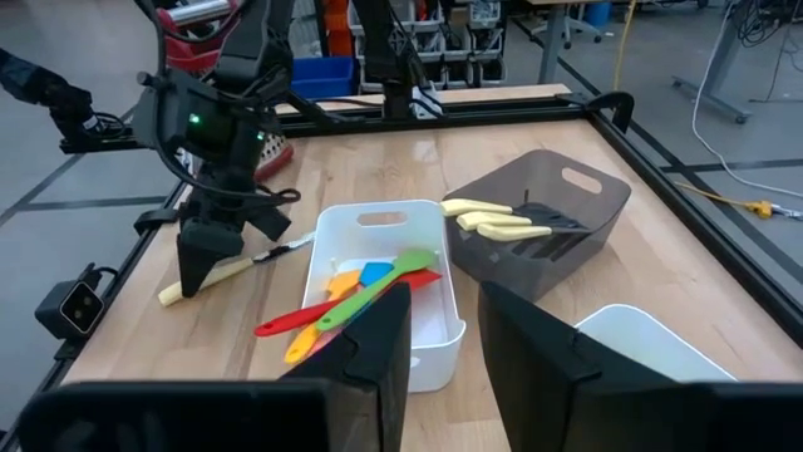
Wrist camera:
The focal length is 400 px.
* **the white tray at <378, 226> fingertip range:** 36.5 centimetres
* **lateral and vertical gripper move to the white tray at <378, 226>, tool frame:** left by 4.1 centimetres and down by 11.0 centimetres
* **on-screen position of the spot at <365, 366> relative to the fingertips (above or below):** below
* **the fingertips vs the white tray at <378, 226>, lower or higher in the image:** lower
